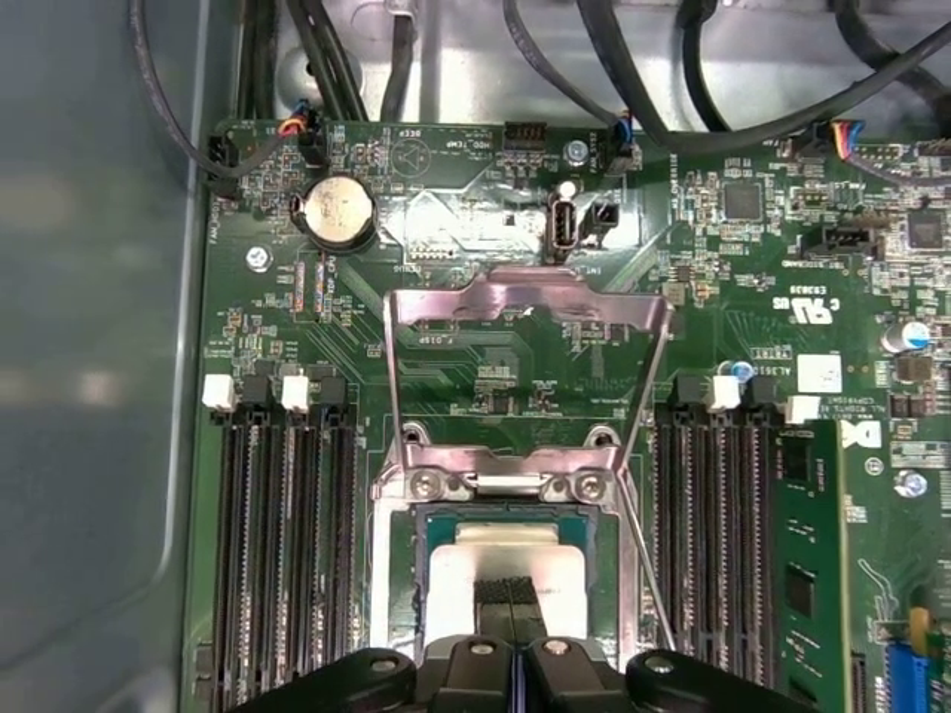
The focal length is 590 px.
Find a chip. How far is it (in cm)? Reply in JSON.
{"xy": [740, 196], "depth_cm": 18.1}
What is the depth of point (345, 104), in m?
0.19
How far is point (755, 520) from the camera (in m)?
0.17
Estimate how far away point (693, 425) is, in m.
0.17
